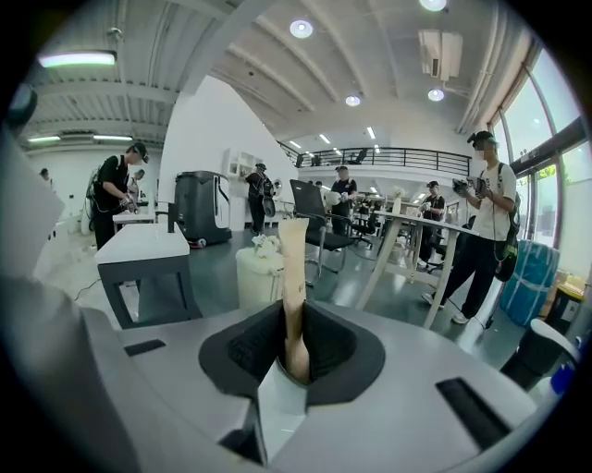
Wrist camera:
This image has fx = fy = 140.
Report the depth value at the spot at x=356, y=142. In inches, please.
218
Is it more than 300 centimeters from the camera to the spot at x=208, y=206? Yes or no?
no
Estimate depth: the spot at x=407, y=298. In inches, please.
48
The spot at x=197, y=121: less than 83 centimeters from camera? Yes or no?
no
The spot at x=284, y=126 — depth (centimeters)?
701
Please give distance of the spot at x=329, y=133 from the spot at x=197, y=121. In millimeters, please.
5981
